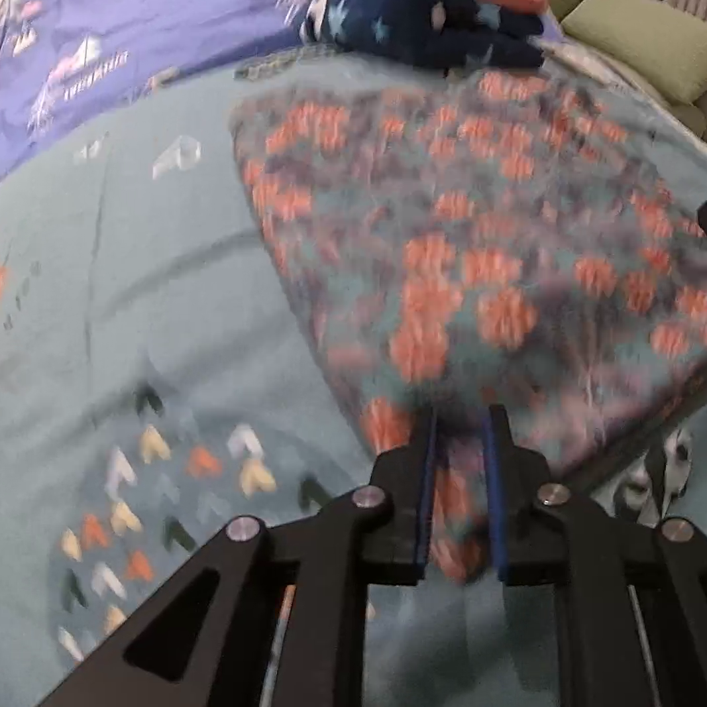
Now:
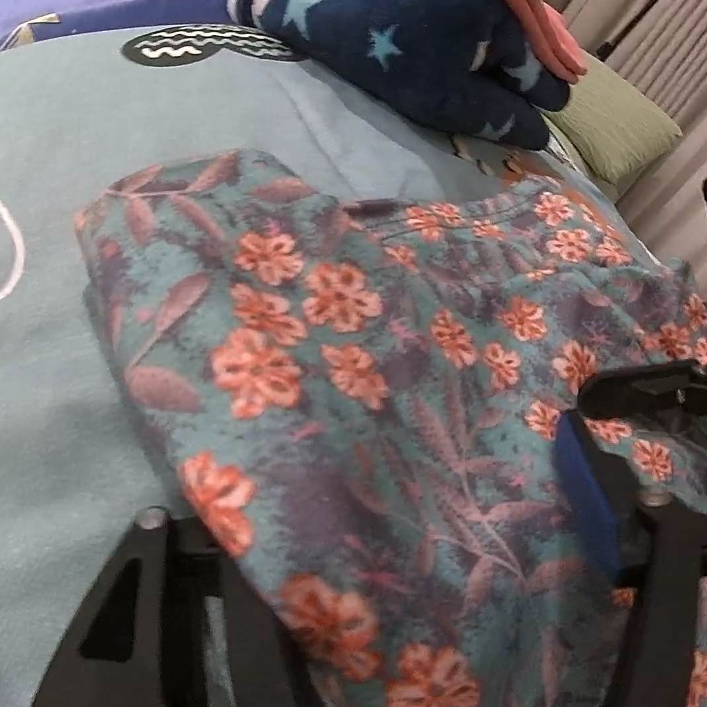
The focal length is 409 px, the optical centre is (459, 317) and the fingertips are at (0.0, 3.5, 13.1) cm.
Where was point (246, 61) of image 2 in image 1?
[314, 61]
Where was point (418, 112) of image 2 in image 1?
[414, 58]
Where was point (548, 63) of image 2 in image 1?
[504, 5]
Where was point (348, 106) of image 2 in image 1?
[373, 69]
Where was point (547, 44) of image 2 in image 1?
out of view
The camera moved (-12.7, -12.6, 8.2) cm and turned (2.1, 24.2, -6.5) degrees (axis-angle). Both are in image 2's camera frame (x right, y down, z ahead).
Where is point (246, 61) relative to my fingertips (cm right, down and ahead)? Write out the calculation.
In image 1: (314, 61)
Lens distortion: noticeable, but triangulation still works here
Without the rotation = (314, 61) rotated by (-2.1, -24.2, 6.5) degrees = (119, -14)
Parallax in x = 119 - 246 = -127 px
Pixels from centre = 119 - 459 = -340 px
Depth = (focal length · move right - pixels from centre · move ahead) / parallax = (409 · (-12.7) - (-340) · 8.2) / (-127) = (-5194.3 - (-2788)) / (-127) = -2406.3 / (-127) = 18.9 cm
Right of the camera ≈ -13.1 cm
Down from the camera ≈ -15.7 cm
From the fingertips = (right, down, depth) - fingertips = (-13.1, -15.7, 18.9) - (0.0, 3.5, 13.1) = (-13.1, -19.2, 5.8) cm
Between the fingers? no
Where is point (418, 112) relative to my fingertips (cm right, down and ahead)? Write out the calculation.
In image 1: (414, 58)
Lens distortion: noticeable, but triangulation still works here
Without the rotation = (414, 58) rotated by (-2.1, -24.2, 6.5) degrees = (257, 32)
Parallax in x = 257 - 418 = -161 px
Pixels from centre = 257 - 459 = -202 px
Depth = (focal length · move right - pixels from centre · move ahead) / parallax = (409 · (-12.7) - (-202) · 8.2) / (-161) = (-5194.3 - (-1656.4)) / (-161) = -3537.9 / (-161) = 22.0 cm
Right of the camera ≈ -2.4 cm
Down from the camera ≈ -12.2 cm
From the fingertips = (right, down, depth) - fingertips = (-2.4, -12.2, 22.0) - (0.0, 3.5, 13.1) = (-2.4, -15.7, 8.9) cm
Between the fingers? no
